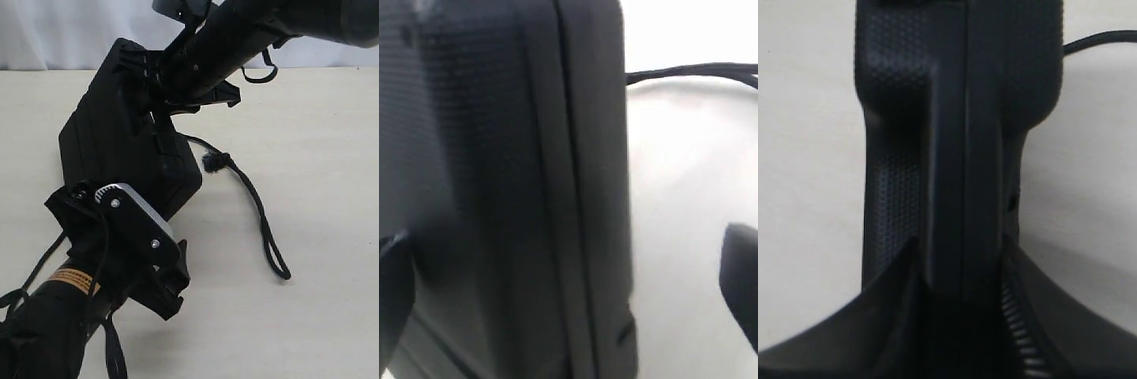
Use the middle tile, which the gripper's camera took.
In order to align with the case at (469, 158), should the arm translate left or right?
Left
